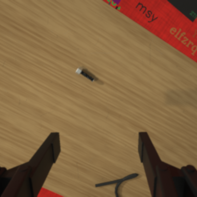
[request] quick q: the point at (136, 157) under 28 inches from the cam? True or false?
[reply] true
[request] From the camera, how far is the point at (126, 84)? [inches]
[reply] Around 10.5 inches.
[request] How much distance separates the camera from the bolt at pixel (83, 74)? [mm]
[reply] Roughly 256 millimeters from the viewpoint.
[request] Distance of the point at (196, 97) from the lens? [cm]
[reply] Approximately 26.9 centimeters.
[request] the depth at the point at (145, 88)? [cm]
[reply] Looks like 26.6 centimeters.
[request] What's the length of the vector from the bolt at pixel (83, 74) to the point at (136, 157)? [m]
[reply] Straight line: 0.154 meters.
